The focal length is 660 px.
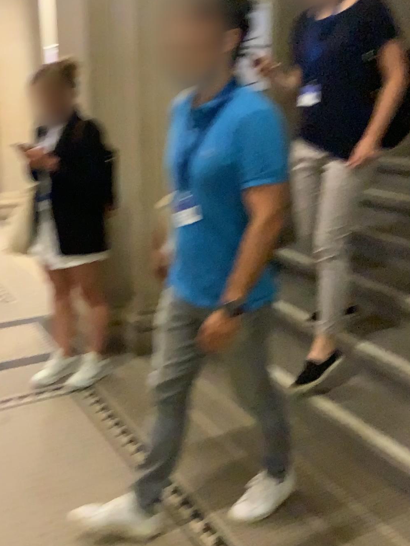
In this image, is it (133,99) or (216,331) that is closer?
(216,331)

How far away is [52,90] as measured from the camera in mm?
2852

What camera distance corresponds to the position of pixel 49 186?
2.92m

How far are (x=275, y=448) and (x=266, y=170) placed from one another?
1061 mm

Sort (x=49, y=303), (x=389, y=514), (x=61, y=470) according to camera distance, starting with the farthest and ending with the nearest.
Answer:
(x=49, y=303) → (x=61, y=470) → (x=389, y=514)

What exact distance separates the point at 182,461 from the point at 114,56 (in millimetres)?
2062

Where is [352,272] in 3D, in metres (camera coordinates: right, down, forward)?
(0.80, 0.00, 3.54)

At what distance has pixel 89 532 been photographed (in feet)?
7.10

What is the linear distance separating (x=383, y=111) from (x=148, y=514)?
5.97 feet

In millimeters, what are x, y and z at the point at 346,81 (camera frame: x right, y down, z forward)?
(582, -790, 2709)

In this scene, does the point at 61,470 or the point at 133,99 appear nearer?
the point at 61,470

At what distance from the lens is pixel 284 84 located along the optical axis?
2.71 metres

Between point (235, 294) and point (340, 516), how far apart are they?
3.12 feet

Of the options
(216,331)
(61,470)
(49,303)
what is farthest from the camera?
(49,303)

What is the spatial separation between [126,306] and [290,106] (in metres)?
1.30

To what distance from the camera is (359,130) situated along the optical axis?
2776mm

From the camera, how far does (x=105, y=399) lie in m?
3.09

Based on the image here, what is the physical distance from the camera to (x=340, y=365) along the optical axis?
114 inches

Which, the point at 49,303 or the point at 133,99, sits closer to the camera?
the point at 133,99

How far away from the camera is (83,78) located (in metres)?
3.50

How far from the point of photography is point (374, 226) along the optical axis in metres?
3.76

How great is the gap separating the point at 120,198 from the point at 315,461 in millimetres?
1595

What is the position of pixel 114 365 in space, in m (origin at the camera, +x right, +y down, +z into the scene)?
(-0.48, 0.49, 3.44)
